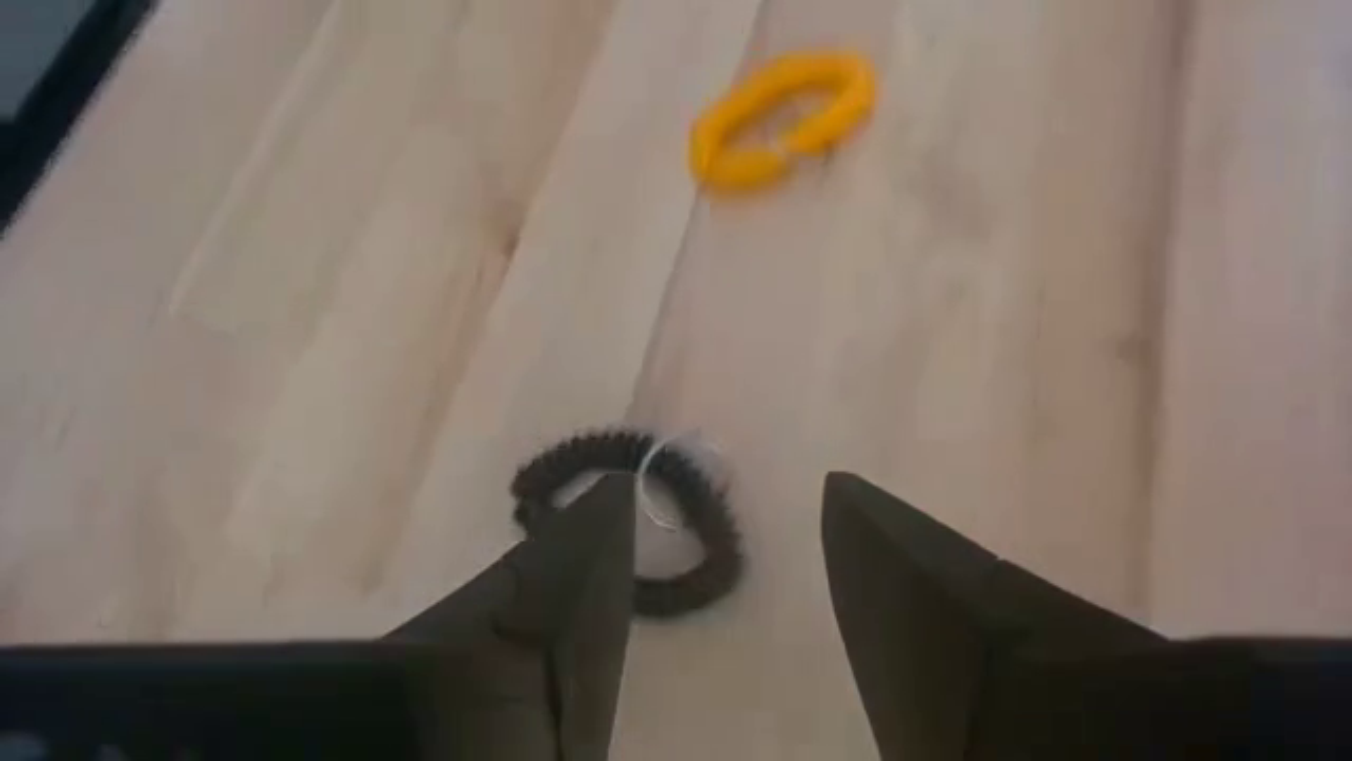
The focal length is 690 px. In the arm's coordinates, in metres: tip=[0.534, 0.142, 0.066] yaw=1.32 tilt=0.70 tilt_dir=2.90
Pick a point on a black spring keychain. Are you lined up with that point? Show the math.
Black spring keychain: at (607, 451)
Going straight down, the gripper lands at: (716, 548)
Error right in the image ~ -0.028 m
Error up in the image ~ 0.025 m
Image right, in the arm's axes = (cos(yaw), sin(yaw)) = (cos(1.32), sin(1.32)) = (0.248, 0.969)
Image up, in the arm's axes = (-sin(yaw), cos(yaw)) = (-0.969, 0.248)
Move = error right * image right + error up * image up = -0.028 * (0.248, 0.969) + 0.025 * (-0.969, 0.248) = (-0.031, -0.021) m
Goal = tip + move = (0.534, 0.142) + (-0.031, -0.021) = (0.503, 0.121) m
Length of the move = sqrt((-0.031)**2 + (-0.021)**2) = 0.037 m
Lined up (within 0.02 m)? 0.037 >= 0.02, so no
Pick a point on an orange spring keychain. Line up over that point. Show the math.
Orange spring keychain: at (729, 168)
Going straight down, the gripper lands at: (716, 548)
Error right in the image ~ 0.006 m
Error up in the image ~ 0.107 m
Image right, in the arm's axes = (cos(yaw), sin(yaw)) = (cos(1.32), sin(1.32)) = (0.248, 0.969)
Image up, in the arm's axes = (-sin(yaw), cos(yaw)) = (-0.969, 0.248)
Move = error right * image right + error up * image up = 0.006 * (0.248, 0.969) + 0.107 * (-0.969, 0.248) = (-0.102, 0.032) m
Goal = tip + move = (0.534, 0.142) + (-0.102, 0.032) = (0.432, 0.174) m
Length of the move = sqrt((-0.102)**2 + 0.032**2) = 0.107 m
Already lined up (within 0.02 m)? 0.107 >= 0.02, so no
